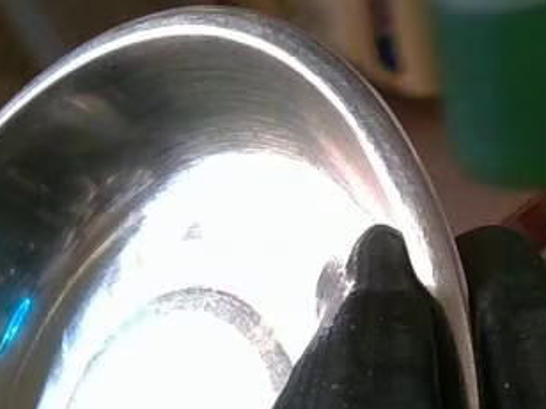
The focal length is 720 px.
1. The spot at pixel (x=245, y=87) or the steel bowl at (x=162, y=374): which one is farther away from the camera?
It would be the steel bowl at (x=162, y=374).
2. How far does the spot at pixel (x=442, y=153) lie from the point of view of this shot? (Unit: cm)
It's roughly 31.4cm from the lens.
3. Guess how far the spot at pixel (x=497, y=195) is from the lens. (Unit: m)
0.287m.
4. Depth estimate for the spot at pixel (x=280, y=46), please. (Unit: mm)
The camera is 118mm from the spot at pixel (x=280, y=46).
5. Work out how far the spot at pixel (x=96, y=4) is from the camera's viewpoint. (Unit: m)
About 0.305m.
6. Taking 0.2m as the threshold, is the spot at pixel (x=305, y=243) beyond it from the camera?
Nope.
